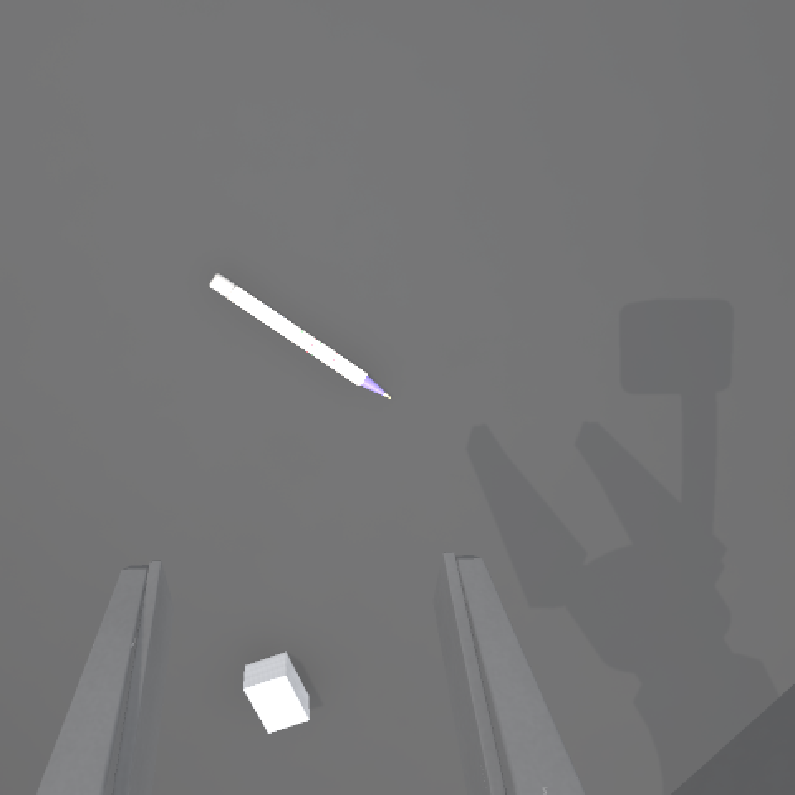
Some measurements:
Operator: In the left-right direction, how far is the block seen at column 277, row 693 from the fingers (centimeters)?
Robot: 1.5 centimeters to the left
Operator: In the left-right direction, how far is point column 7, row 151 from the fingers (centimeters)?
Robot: 13.1 centimeters to the left
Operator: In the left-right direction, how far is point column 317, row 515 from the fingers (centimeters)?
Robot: 1.0 centimeters to the right
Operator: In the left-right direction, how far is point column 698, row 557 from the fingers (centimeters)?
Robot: 24.0 centimeters to the right
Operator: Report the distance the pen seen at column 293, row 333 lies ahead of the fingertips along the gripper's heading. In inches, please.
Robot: 8.3 inches
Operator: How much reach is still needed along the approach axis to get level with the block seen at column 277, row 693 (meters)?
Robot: 0.120 meters
